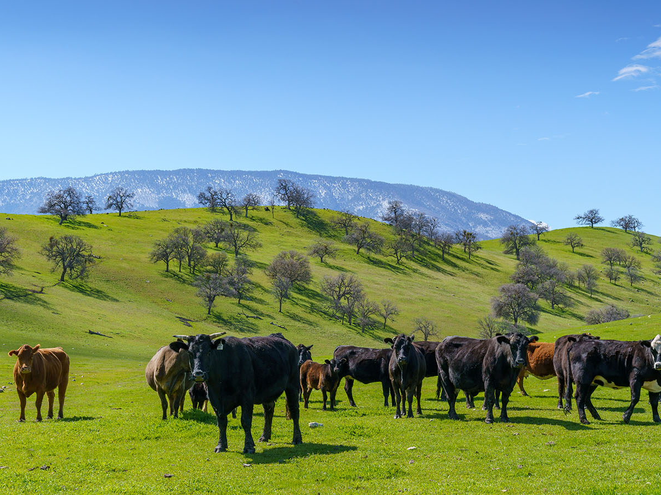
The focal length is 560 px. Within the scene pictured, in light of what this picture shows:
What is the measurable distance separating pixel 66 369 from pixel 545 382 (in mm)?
24815

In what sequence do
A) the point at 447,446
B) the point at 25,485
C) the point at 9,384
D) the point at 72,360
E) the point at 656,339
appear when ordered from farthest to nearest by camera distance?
the point at 72,360, the point at 9,384, the point at 656,339, the point at 447,446, the point at 25,485

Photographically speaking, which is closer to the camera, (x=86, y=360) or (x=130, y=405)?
(x=130, y=405)

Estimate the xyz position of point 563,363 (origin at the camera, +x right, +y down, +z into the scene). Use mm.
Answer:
(8903, 4427, 21184)

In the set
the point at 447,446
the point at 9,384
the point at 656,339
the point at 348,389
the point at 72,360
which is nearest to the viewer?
the point at 447,446

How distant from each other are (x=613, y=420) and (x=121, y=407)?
21.0 meters

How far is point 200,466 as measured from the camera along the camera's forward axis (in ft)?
43.3

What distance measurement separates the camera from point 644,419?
18.7 metres

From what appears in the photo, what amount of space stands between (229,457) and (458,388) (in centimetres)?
1033

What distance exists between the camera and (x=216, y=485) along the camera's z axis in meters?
11.5

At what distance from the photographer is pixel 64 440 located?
16.1 metres

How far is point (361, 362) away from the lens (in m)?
26.5

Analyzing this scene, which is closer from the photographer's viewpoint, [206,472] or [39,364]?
[206,472]

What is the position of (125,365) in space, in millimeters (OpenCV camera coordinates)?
(-20016, 11583, 55253)

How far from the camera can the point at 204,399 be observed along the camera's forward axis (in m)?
20.8

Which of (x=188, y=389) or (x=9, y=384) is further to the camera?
(x=9, y=384)

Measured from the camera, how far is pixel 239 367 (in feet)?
48.3

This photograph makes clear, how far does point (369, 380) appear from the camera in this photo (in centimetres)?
2640

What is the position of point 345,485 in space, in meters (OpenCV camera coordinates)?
(0.31, 4.93, 11.58)

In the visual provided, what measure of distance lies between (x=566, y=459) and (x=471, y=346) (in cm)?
797

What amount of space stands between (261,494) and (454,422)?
397 inches

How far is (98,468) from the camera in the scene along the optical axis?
13157 mm

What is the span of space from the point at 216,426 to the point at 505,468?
357 inches
